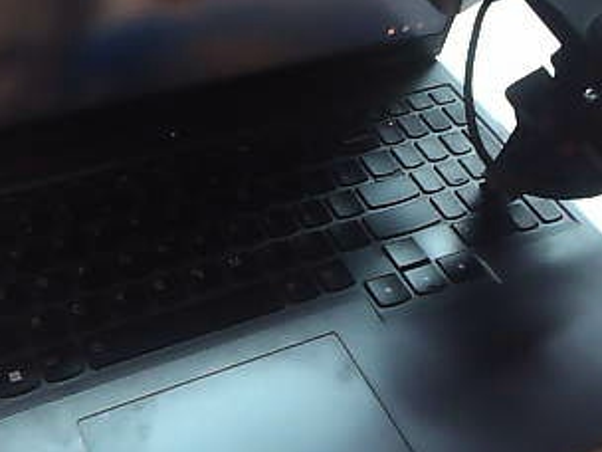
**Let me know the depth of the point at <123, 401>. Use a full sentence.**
The depth at the point at <123, 401> is 36.1 centimeters.

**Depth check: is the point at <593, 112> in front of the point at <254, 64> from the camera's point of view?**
yes

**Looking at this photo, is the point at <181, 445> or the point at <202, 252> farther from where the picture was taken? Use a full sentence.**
For the point at <181, 445> versus the point at <202, 252>, the deeper object is the point at <202, 252>.

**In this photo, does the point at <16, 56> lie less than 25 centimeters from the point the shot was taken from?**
no

